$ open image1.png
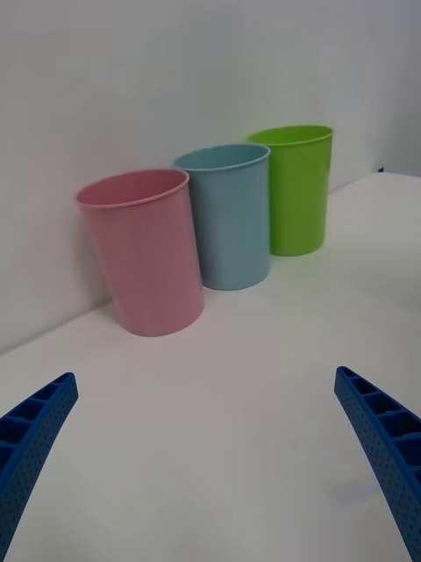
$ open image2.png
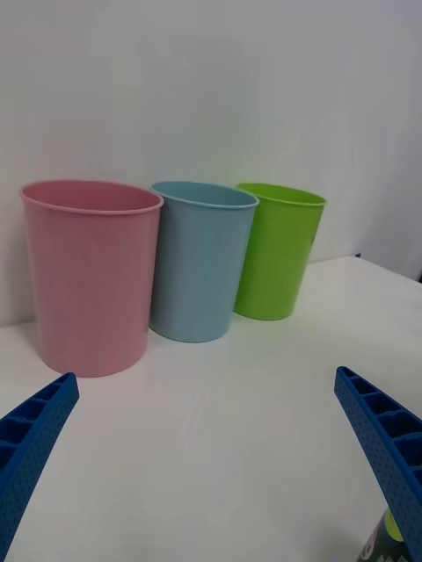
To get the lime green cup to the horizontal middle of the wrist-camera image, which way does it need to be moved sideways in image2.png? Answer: Left.
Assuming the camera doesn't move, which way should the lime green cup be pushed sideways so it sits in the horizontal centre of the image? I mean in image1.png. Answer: Left.
